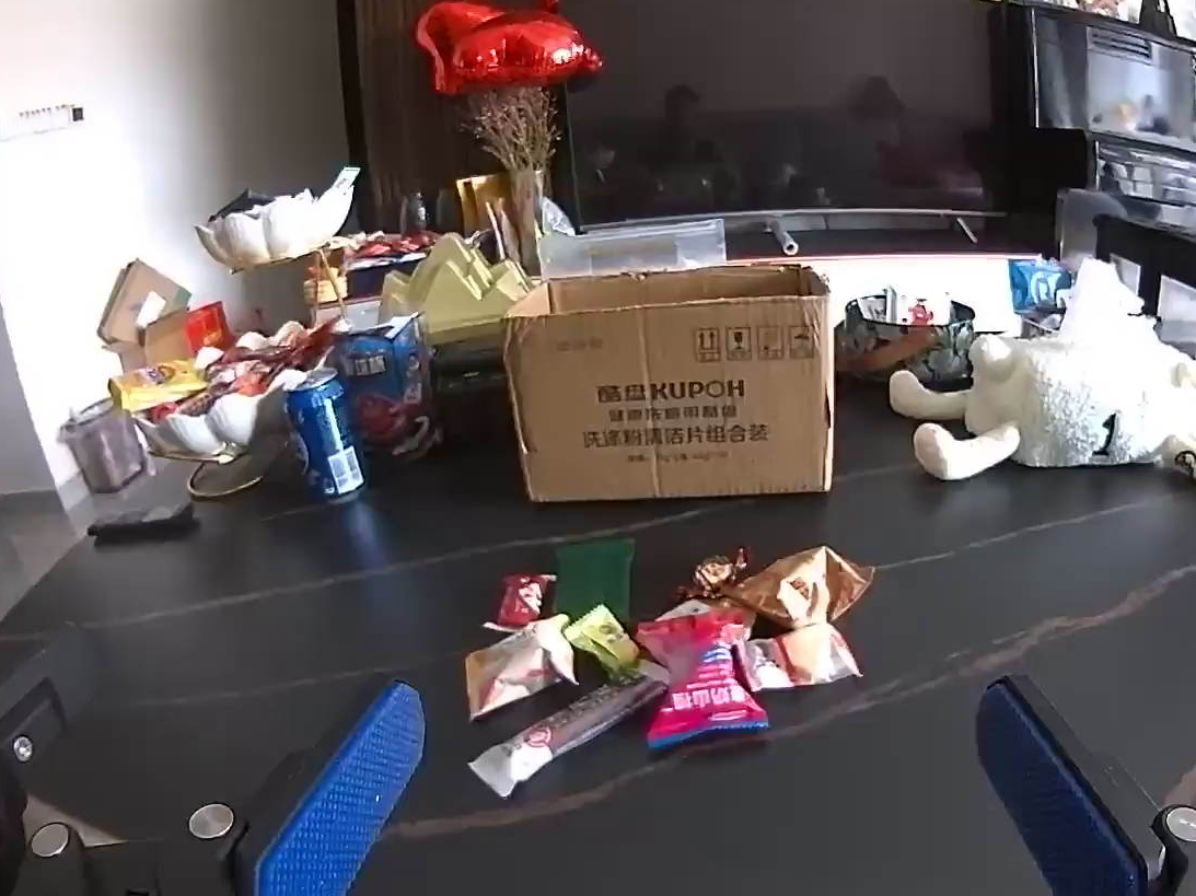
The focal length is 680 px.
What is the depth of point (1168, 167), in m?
1.27
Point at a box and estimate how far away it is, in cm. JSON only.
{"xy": [680, 386], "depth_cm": 46.8}
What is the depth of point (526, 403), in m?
0.48
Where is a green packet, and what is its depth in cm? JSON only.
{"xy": [594, 572], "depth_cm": 43.2}
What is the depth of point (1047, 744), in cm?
8.1
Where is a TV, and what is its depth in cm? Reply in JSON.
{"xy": [778, 107], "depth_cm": 163.4}
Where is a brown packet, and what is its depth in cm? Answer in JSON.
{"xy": [805, 585], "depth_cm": 36.7}
